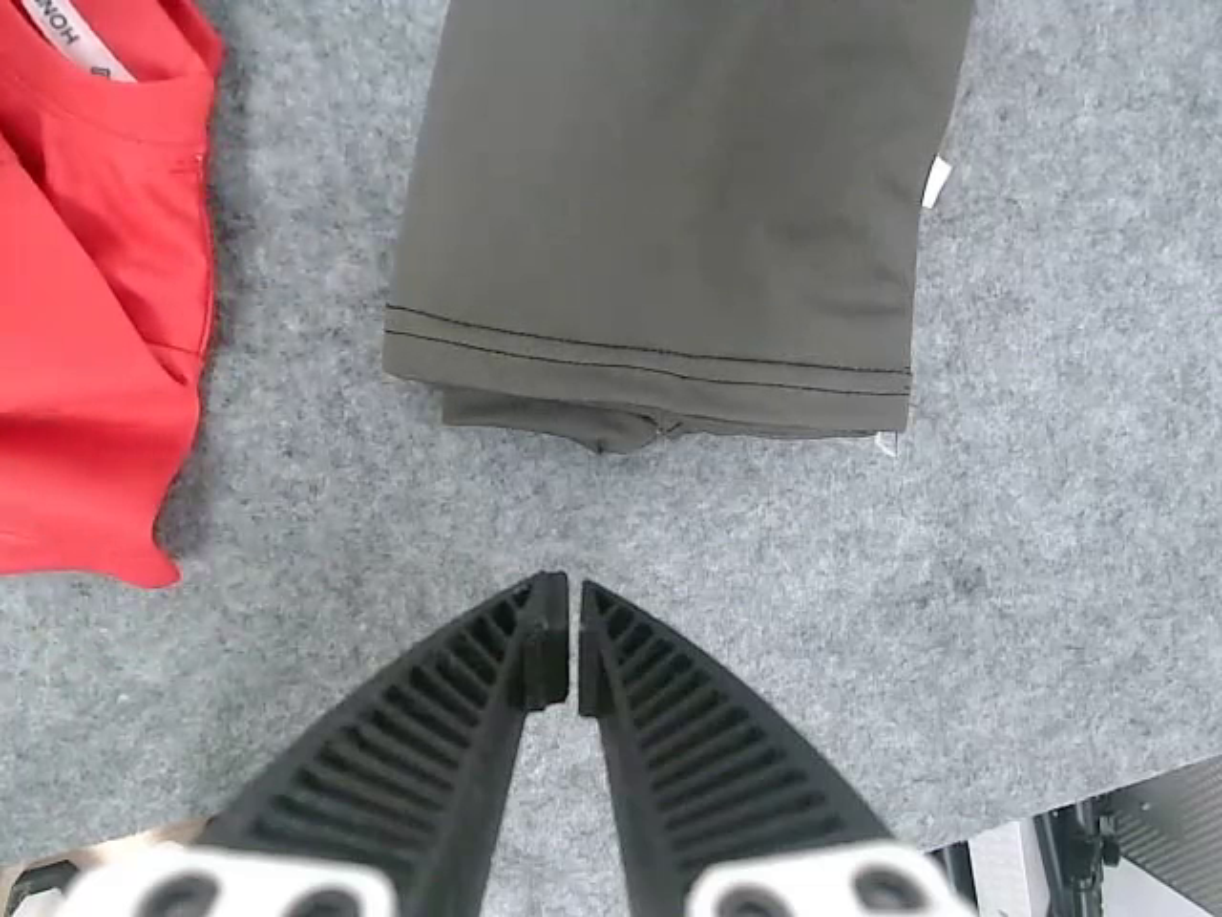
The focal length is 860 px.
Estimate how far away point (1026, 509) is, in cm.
31.8
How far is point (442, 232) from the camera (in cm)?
23.9
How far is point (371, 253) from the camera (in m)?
0.258
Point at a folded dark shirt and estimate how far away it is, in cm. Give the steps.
Location: (669, 191)
Edge pixels: (403, 226), (917, 226)
Size in pixels = 917 - 403 = 514 px
Actual size: about 14.8 cm
Depth = focal length * actual size / size in pixels = 860 * 14.8 / 514 = 24.8 cm
